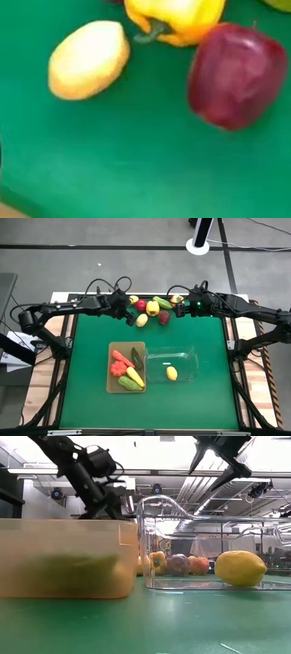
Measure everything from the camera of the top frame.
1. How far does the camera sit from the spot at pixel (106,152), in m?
From where the picture was taken, the spot at pixel (106,152) is about 0.402 metres away.
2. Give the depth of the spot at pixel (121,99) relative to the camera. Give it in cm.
Seen from the camera, the spot at pixel (121,99) lies at a depth of 40.8 centimetres.
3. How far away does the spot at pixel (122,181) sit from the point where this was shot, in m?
The camera is separated from the spot at pixel (122,181) by 0.390 metres.
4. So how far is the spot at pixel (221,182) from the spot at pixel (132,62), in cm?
The distance separating the spot at pixel (221,182) and the spot at pixel (132,62) is roughly 13.3 centimetres.
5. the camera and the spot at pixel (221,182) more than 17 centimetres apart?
Yes
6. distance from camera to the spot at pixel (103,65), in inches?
The range from the camera to the spot at pixel (103,65) is 14.6 inches.
